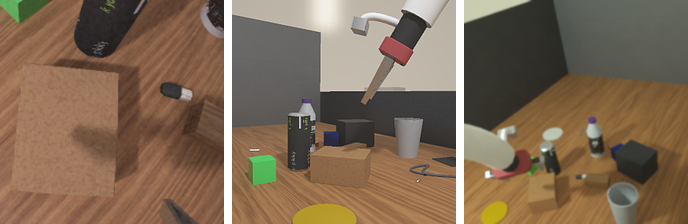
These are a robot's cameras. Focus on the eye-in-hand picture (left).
Input: If you measured from the camera, how much farther would the plug @ 175,92 be than the box @ 67,131 (cm)?
Output: Just about 8.8 centimetres.
Input: Let me check the distance from the block @ 217,130 to the plug @ 175,92. Measure in cm.
Output: I'd say 6.6 centimetres.
Input: For this image, determine the depth of the block @ 217,130. Measure in cm.
Output: That's 30.9 centimetres.
Input: is the spot at pixel 33,94 more distant from the lens than the spot at pixel 214,150
Write 1 for yes and 0 for no.
Output: 0
Input: How far is the spot at pixel 57,9 to the box @ 67,131 (cm)?
Output: Estimated: 16.4 centimetres.
Input: Determine whether the spot at pixel 80,92 is positioned at a distance of less than 10 centimetres from the camera. Write 1 for yes and 0 for no.
Output: 0
Input: How far off is the spot at pixel 68,54 from whoever took this picture (cm)?
Output: Somewhere near 31.3 centimetres.
